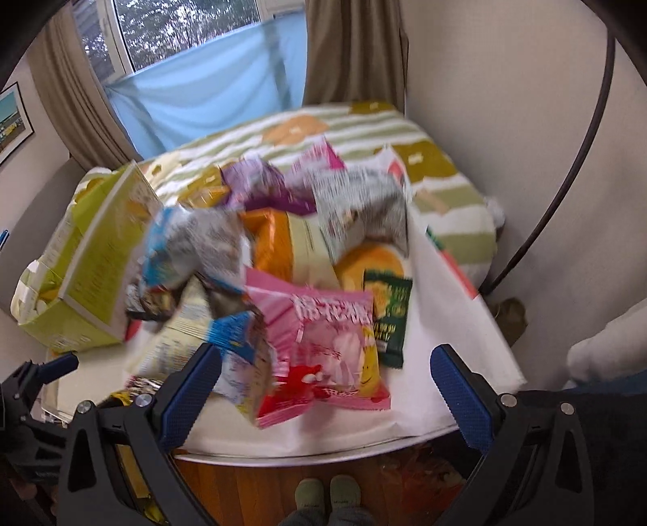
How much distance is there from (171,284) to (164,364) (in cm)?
8.9

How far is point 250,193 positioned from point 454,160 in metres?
0.949

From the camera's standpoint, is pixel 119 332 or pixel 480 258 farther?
pixel 480 258

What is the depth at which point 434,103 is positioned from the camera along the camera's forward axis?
0.865 m

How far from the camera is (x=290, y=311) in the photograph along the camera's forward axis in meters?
0.179

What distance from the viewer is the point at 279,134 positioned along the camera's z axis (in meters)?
0.943

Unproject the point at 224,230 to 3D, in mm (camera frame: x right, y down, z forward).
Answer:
(-98, -45, 231)

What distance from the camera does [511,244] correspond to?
0.650 m

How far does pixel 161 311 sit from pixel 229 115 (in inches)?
60.40

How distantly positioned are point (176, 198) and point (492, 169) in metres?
1.180

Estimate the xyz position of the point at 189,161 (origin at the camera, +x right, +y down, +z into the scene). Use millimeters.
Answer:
(-648, -559, 985)

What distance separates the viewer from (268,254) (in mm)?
222

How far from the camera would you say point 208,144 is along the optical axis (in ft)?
3.355

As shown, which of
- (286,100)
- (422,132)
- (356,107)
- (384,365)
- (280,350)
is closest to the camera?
(280,350)

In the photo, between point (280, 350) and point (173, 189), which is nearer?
point (280, 350)

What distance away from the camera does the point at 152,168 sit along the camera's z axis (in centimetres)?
98.5

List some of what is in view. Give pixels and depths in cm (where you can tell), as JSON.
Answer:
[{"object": "flowered striped quilt", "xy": [404, 142], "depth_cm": 75.7}, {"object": "pink bag", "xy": [324, 348], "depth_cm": 17.3}, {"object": "dark green packet", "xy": [390, 316], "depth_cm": 24.0}, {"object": "black curved cable", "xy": [576, 169]}]

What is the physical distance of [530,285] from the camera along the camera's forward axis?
591mm
